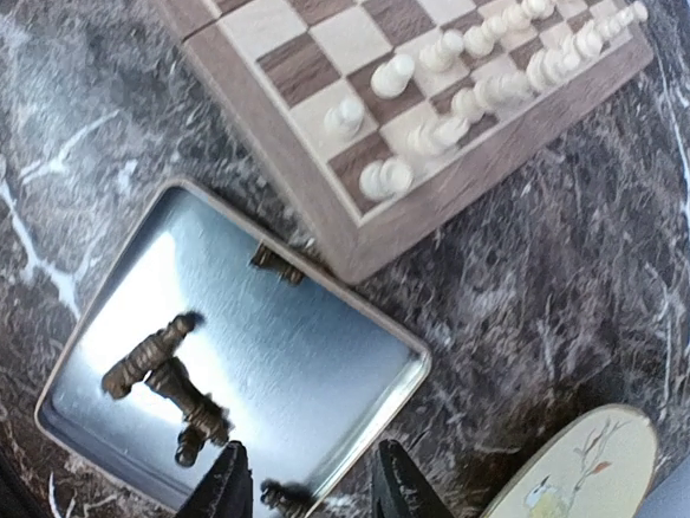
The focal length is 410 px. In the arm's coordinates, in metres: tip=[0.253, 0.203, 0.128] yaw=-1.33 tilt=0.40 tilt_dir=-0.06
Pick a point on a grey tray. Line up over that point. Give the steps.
Grey tray: pixel (310, 368)
Going straight down, the gripper lands at: (284, 339)
Offset right in the image ≈ 0.013 m
Offset up in the image ≈ -0.017 m
Image right, in the arm's axes = (cos(yaw), sin(yaw)) = (cos(-1.33), sin(-1.33)) = (0.238, -0.971)
Image up, in the arm's axes = (-sin(yaw), cos(yaw)) = (0.971, 0.238)
Move = offset right × image right + offset up × image up = 0.013 × (0.238, -0.971) + (-0.017) × (0.971, 0.238) = (-0.013, -0.017) m
New position = tip + move = (0.253, 0.203) + (-0.013, -0.017) = (0.240, 0.186) m
Distance to move = √((-0.013)² + (-0.017)²) = 0.021 m
Already lined up (within 0.02 m)? 0.021 ≥ 0.02, so no
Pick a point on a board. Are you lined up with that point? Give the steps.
Board: pixel (282, 43)
Going straight down, the gripper lands at: (284, 339)
Offset right in the image ≈ -0.001 m
Offset up in the image ≈ 0.146 m
Image right, in the arm's axes = (cos(yaw), sin(yaw)) = (cos(-1.33), sin(-1.33)) = (0.238, -0.971)
Image up, in the arm's axes = (-sin(yaw), cos(yaw)) = (0.971, 0.238)
Move = offset right × image right + offset up × image up = -0.001 × (0.238, -0.971) + 0.146 × (0.971, 0.238) = (0.142, 0.036) m
New position = tip + move = (0.253, 0.203) + (0.142, 0.036) = (0.395, 0.239) m
Distance to move = √(0.142² + 0.036²) = 0.146 m
Lined up (within 0.02 m)? 0.146 ≥ 0.02, so no
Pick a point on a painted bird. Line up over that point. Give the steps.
Painted bird: pixel (548, 507)
Going straight down, the gripper lands at: (284, 339)
Offset right in the image ≈ 0.198 m
Offset up in the image ≈ -0.155 m
Image right, in the arm's axes = (cos(yaw), sin(yaw)) = (cos(-1.33), sin(-1.33)) = (0.238, -0.971)
Image up, in the arm's axes = (-sin(yaw), cos(yaw)) = (0.971, 0.238)
Move = offset right × image right + offset up × image up = 0.198 × (0.238, -0.971) + (-0.155) × (0.971, 0.238) = (-0.103, -0.229) m
New position = tip + move = (0.253, 0.203) + (-0.103, -0.229) = (0.150, -0.026) m
Distance to move = √((-0.103)² + (-0.229)²) = 0.251 m
Already lined up (within 0.02 m)? 0.251 ≥ 0.02, so no
